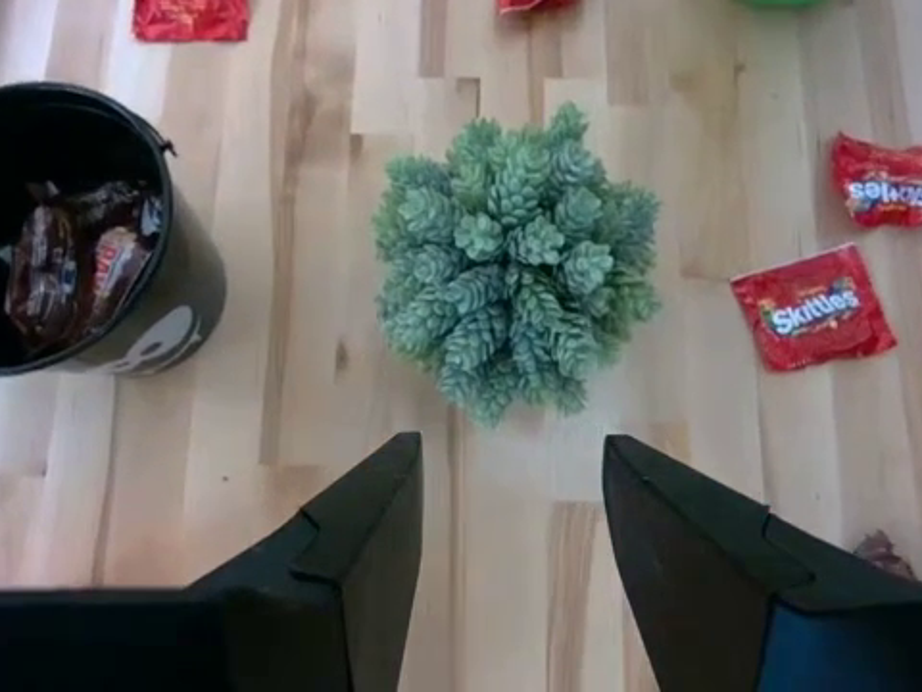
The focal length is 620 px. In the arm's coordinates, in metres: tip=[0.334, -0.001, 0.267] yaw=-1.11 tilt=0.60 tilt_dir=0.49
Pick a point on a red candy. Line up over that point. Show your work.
Red candy: pixel (813, 314)
Where the gripper would land: (486, 495)
Gap right in the picture ≈ 0.205 m
Gap up in the picture ≈ 0.109 m
Picture right, in the arm's axes = (cos(yaw), sin(yaw)) = (cos(-1.11), sin(-1.11)) = (0.445, -0.896)
Picture up, in the arm's axes = (-sin(yaw), cos(yaw)) = (0.896, 0.445)
Move = gap right × picture right + gap up × picture up = 0.205 × (0.445, -0.896) + 0.109 × (0.896, 0.445) = (0.189, -0.135) m
New position = tip + move = (0.334, -0.001) + (0.189, -0.135) = (0.523, -0.136) m
Length of the move = √(0.189² + (-0.135)²) = 0.232 m
Already lined up (within 0.02 m)? 0.232 ≥ 0.02, so no
